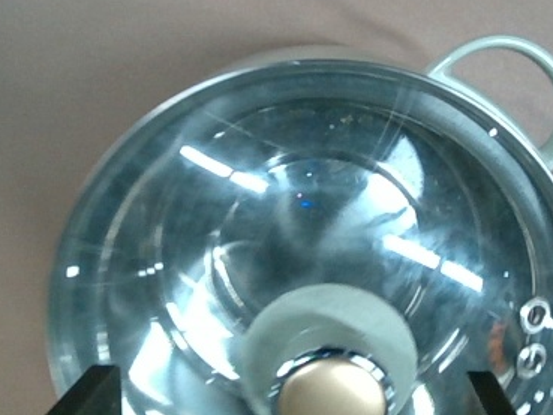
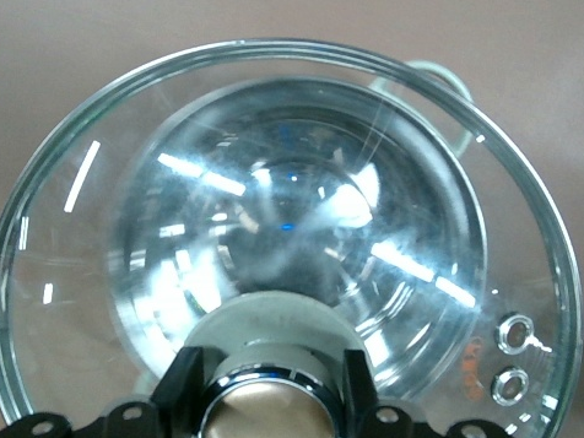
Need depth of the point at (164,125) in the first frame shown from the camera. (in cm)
23.9

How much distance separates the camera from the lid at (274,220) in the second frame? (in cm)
23.0

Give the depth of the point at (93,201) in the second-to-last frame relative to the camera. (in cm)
24.8

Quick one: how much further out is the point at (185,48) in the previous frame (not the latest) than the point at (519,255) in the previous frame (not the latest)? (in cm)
9.9

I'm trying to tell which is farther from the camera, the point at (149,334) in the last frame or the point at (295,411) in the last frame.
point at (149,334) in the last frame

